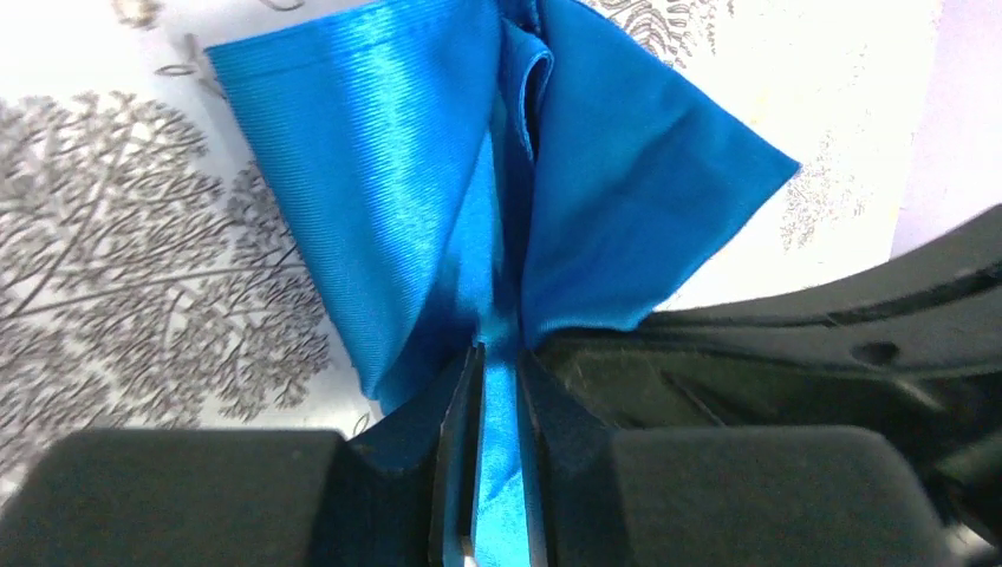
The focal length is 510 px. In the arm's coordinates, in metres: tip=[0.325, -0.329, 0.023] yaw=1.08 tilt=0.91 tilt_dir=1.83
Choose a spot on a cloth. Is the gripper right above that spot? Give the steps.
Cloth: pixel (513, 177)
Spot straight below the gripper: (496, 352)
Error right in the image ≈ 0.004 m
Error up in the image ≈ 0.051 m
Image right, in the arm's axes = (cos(yaw), sin(yaw)) = (cos(1.08), sin(1.08)) = (0.471, 0.882)
Image up, in the arm's axes = (-sin(yaw), cos(yaw)) = (-0.882, 0.471)
Move = error right · image right + error up · image up = 0.004 · (0.471, 0.882) + 0.051 · (-0.882, 0.471) = (-0.043, 0.028) m
New position = tip + move = (0.325, -0.329) + (-0.043, 0.028) = (0.282, -0.301) m
Length of the move = √((-0.043)² + 0.028²) = 0.051 m
Lined up (within 0.02 m)? 0.051 ≥ 0.02, so no
